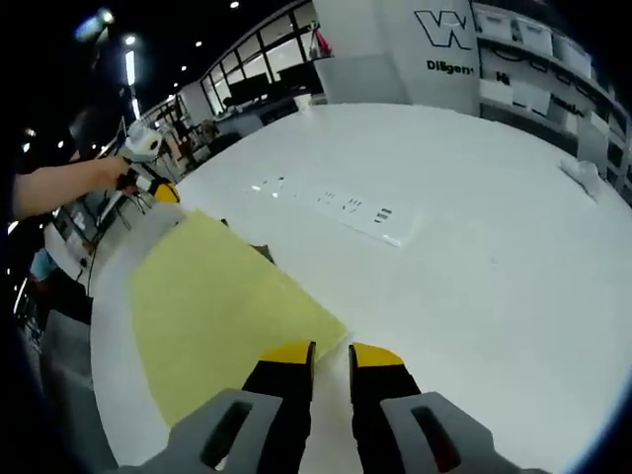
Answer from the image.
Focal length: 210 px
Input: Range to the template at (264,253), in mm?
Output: 228 millimetres
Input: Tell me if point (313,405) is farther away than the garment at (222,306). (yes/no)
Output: No
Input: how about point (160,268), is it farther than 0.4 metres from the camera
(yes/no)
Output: No
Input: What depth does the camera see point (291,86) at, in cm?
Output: 213 centimetres
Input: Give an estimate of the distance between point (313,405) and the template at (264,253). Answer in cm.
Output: 16 centimetres
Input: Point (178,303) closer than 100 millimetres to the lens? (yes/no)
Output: No
